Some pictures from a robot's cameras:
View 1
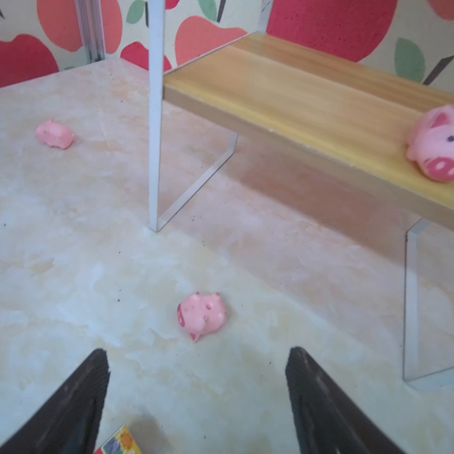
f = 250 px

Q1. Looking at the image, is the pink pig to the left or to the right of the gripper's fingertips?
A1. Right.

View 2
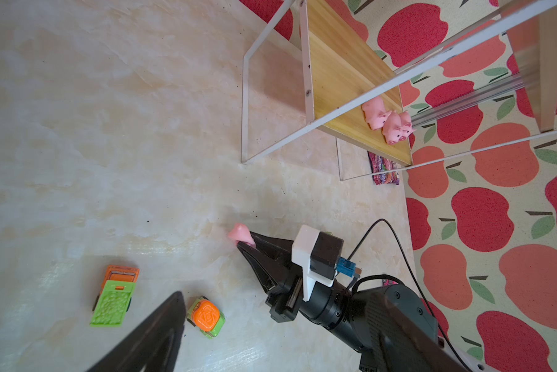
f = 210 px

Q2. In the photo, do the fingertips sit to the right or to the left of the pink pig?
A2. Left.

